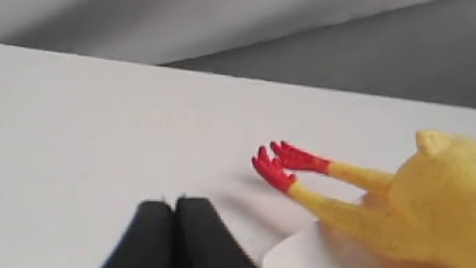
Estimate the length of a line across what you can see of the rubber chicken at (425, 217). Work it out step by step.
Actual size: about 8.3 cm
Endpoints: (411, 262), (452, 135)
Size in pixels = sqrt((452 - 411)^2 + (262 - 135)^2) = 133 px
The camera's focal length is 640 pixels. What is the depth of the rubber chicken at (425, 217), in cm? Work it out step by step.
Distance from the camera = focal length * actual size / size in pixels = 640 * 8.3 / 133 = 39.9 cm
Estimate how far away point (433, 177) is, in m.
0.391
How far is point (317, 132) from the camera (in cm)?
60.2
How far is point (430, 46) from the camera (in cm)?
88.2
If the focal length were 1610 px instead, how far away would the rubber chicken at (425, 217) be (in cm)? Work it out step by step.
Distance from the camera = focal length * actual size / size in pixels = 1610 * 8.3 / 133 = 100.5 cm
